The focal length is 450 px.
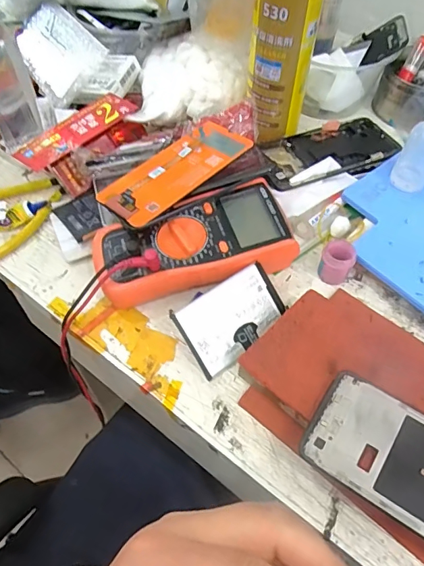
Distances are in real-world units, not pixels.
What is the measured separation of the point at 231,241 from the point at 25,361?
0.822 meters

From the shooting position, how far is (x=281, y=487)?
32.8cm

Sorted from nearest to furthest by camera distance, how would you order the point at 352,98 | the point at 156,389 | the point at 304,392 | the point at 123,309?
the point at 304,392 → the point at 156,389 → the point at 123,309 → the point at 352,98

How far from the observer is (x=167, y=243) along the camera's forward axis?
1.348 feet

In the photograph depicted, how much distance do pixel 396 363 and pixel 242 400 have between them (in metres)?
0.125

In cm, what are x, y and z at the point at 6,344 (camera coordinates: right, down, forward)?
(-45.3, 13.6, 99.2)

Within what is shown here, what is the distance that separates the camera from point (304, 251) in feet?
1.496

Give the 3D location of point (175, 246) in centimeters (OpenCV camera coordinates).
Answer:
(-3.3, -3.3, 40.8)

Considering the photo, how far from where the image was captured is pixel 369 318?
39.6 cm

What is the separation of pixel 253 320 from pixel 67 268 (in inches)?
7.57

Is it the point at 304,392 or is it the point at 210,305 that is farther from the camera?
the point at 210,305

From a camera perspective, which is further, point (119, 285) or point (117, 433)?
point (117, 433)

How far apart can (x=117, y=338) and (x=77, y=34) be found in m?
0.385

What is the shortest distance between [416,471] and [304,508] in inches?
3.22

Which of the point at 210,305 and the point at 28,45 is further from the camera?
the point at 28,45

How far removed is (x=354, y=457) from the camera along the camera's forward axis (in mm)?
306

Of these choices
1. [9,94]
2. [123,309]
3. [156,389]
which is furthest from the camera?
[9,94]

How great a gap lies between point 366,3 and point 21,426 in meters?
1.196

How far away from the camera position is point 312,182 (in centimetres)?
48.0

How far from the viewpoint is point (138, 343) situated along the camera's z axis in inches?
15.55

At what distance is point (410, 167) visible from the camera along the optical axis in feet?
1.503

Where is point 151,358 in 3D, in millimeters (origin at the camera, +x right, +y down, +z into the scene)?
(-52, 65, 387)

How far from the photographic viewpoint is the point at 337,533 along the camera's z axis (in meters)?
0.311
